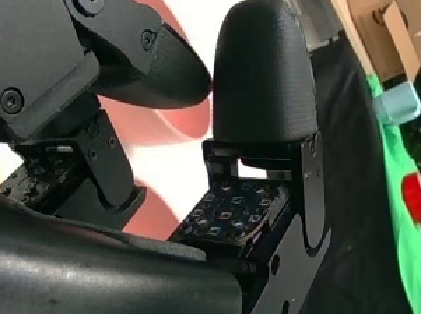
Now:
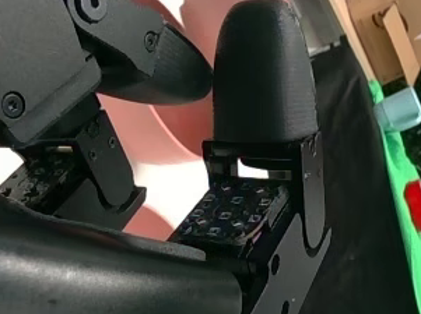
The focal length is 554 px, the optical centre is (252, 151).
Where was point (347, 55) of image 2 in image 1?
[346, 49]
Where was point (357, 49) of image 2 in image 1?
[356, 44]
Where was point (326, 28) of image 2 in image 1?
[326, 24]
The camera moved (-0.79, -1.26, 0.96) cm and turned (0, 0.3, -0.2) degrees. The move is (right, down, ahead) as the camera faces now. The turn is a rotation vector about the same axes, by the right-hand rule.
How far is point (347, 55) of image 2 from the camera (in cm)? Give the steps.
Same point in image 1: (346, 49)
Lens distortion: small
With the camera's turn undone = (346, 49) rotated by (0, -0.3, 0.2) degrees = (343, 49)
Disparity in y = 49 - 55 = -6 px, too small to triangulate
Depth by eye ≈ 121.2 cm
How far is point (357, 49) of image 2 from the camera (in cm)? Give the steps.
Same point in image 1: (356, 44)
Lens distortion: small
With the camera's turn undone = (356, 44) rotated by (0, -0.3, 0.2) degrees = (353, 44)
Disparity in y = 44 - 49 = -5 px, too small to triangulate
Depth by eye ≈ 214.5 cm
